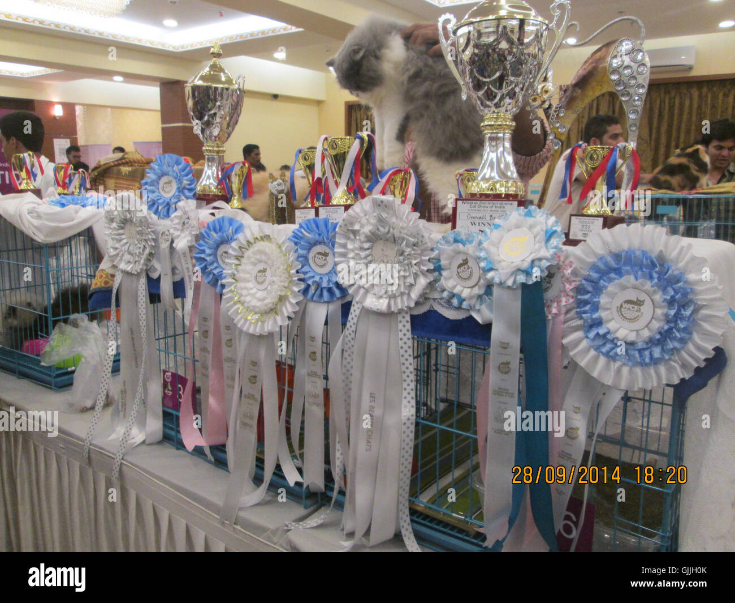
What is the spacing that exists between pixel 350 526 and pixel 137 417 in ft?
2.45

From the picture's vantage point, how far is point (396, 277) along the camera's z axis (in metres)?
0.87

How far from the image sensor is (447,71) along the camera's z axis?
1254mm

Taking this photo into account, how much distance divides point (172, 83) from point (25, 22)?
6.43ft

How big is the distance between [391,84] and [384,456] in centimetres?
87

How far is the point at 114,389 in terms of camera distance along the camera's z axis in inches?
68.8

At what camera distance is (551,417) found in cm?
80

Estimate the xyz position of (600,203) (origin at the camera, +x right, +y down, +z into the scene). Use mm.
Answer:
(386, -162, 888)

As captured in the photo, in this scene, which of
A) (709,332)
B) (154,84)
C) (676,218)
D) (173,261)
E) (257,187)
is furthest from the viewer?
(154,84)

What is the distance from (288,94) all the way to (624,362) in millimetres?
9184

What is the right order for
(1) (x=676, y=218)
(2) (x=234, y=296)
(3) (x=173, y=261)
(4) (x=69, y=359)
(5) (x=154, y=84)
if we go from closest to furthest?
(2) (x=234, y=296), (3) (x=173, y=261), (4) (x=69, y=359), (1) (x=676, y=218), (5) (x=154, y=84)

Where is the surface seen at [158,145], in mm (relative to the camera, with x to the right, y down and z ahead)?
(-3659, -2733, 9383)

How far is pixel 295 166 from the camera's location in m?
1.29

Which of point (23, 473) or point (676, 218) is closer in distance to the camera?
point (23, 473)

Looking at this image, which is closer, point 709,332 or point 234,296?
point 709,332

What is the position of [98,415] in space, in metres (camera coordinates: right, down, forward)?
(-0.73, 0.31, 1.45)

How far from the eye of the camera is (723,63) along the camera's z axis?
6082 millimetres

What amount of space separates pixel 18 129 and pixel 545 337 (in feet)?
8.01

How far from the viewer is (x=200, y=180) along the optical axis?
4.77 feet

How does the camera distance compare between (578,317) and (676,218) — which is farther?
(676,218)

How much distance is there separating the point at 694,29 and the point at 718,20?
0.34 metres

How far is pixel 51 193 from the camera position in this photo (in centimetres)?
204

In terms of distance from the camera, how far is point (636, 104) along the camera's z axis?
3.16 feet
